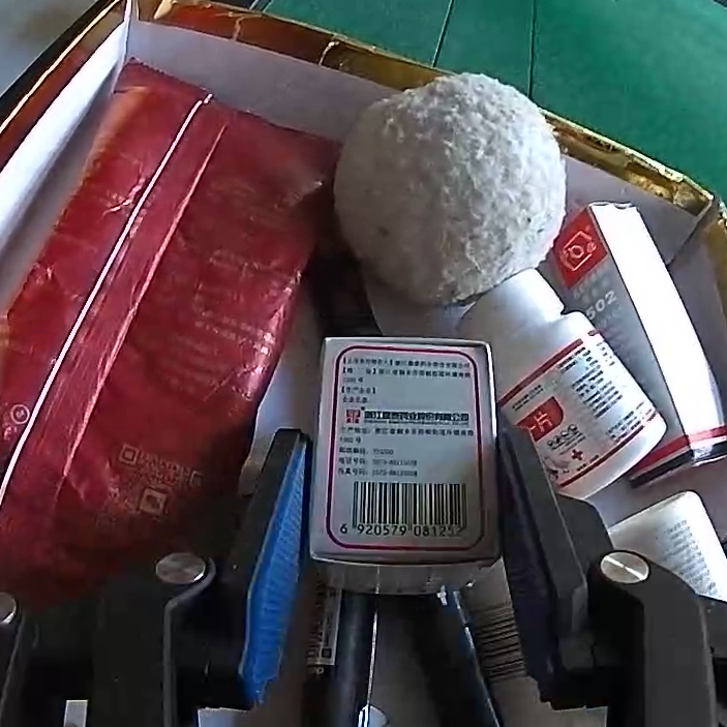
**Question:** In a horizontally flipped copy of this photo, which side would the white fuzzy ball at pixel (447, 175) be on compared with the red foil packet at pixel (85, 441), left or right?
**Answer:** left

**Question:** If the image is turned a quarter turn counterclockwise, does the red foil packet at pixel (85, 441) end up higher or lower than the white fuzzy ball?
**Answer:** lower

